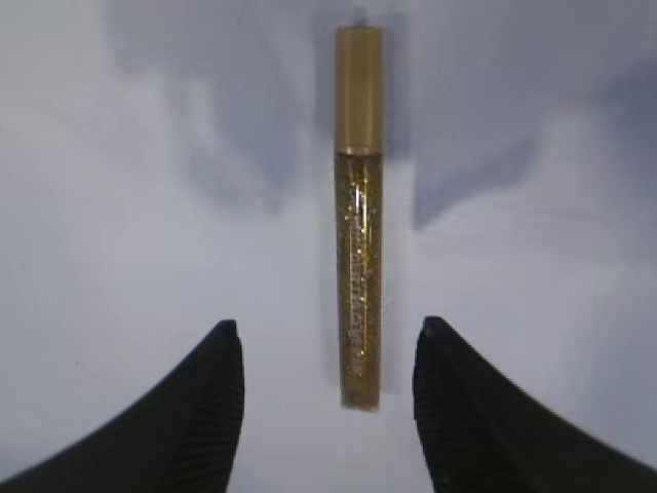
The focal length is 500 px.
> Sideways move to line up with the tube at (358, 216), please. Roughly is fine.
Right 1 centimeter.
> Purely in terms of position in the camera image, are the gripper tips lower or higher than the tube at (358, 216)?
In the camera image, the gripper tips appear lower than the tube at (358, 216).
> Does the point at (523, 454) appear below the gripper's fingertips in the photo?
Yes.
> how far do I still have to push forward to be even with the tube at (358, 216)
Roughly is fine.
4 centimeters.
